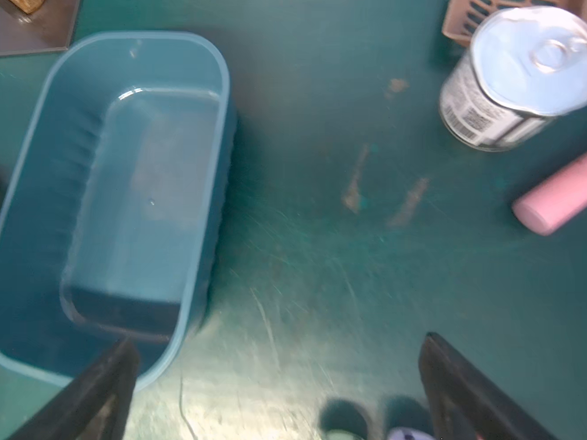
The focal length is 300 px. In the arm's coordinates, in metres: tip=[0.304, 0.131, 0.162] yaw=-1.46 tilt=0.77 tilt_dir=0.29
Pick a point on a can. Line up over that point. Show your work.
Can: pixel (528, 74)
Spot straight below the gripper: (300, 315)
Gap right in the image ~ 0.156 m
Gap up in the image ~ 0.149 m
Image right, in the arm's axes = (cos(yaw), sin(yaw)) = (cos(-1.46), sin(-1.46)) = (0.111, -0.994)
Image up, in the arm's axes = (-sin(yaw), cos(yaw)) = (0.994, 0.111)
Move = gap right * image right + gap up * image up = 0.156 * (0.111, -0.994) + 0.149 * (0.994, 0.111) = (0.165, -0.139) m
New position = tip + move = (0.304, 0.131) + (0.165, -0.139) = (0.469, -0.008) m
Distance to move = sqrt(0.165**2 + (-0.139)**2) = 0.216 m
Already lined up (within 0.02 m)? 0.216 >= 0.02, so no
